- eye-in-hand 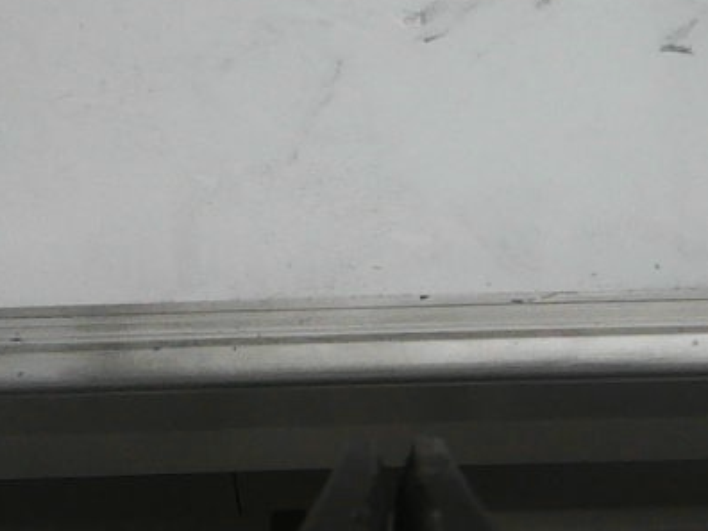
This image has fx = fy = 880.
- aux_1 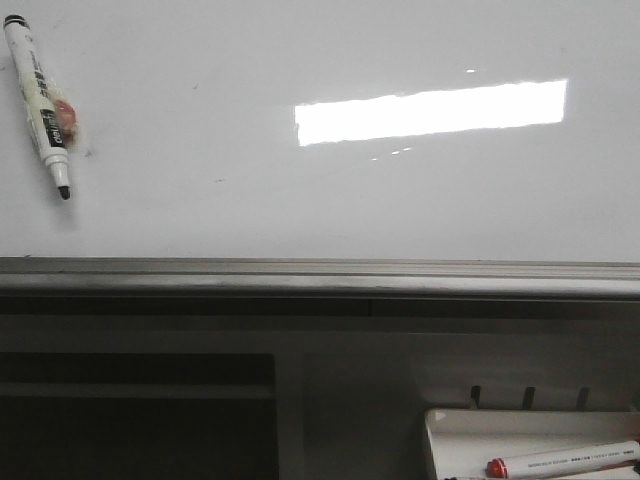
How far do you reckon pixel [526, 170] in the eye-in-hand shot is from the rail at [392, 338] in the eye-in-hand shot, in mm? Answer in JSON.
{"result_mm": 51}
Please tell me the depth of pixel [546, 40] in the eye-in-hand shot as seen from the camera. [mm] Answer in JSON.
{"result_mm": 210}
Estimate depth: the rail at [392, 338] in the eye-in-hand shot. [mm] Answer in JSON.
{"result_mm": 204}
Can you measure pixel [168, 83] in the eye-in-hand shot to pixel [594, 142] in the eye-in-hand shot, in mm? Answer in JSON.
{"result_mm": 103}
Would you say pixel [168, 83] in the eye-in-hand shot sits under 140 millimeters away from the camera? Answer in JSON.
{"result": false}
